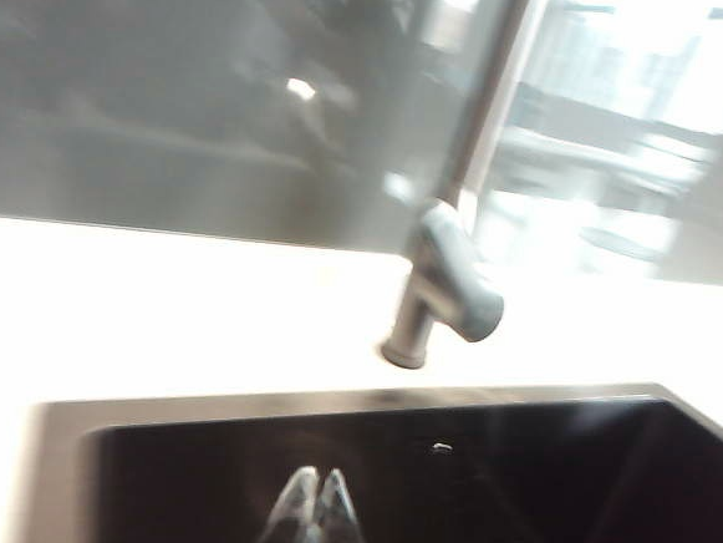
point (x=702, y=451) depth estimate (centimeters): 45.5
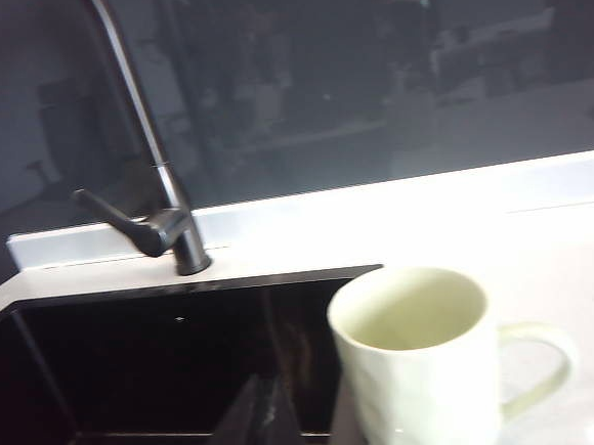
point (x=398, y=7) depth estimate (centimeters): 51.0
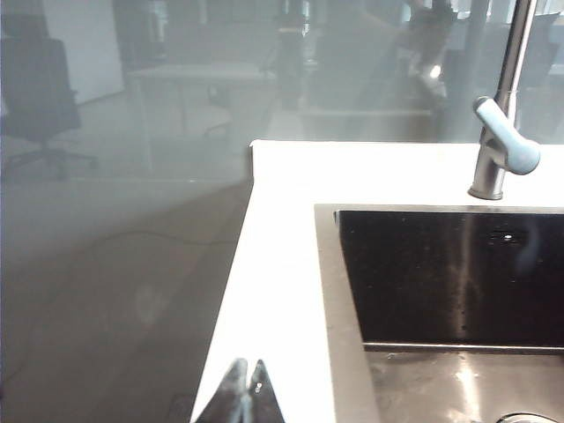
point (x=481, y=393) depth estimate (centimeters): 47.8
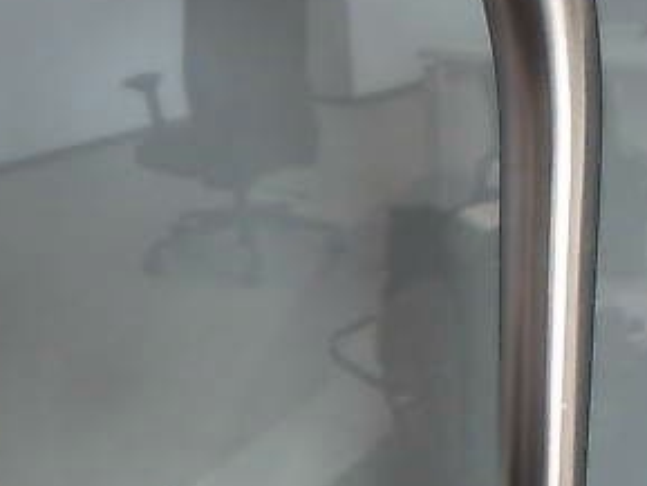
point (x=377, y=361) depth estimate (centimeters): 37.6
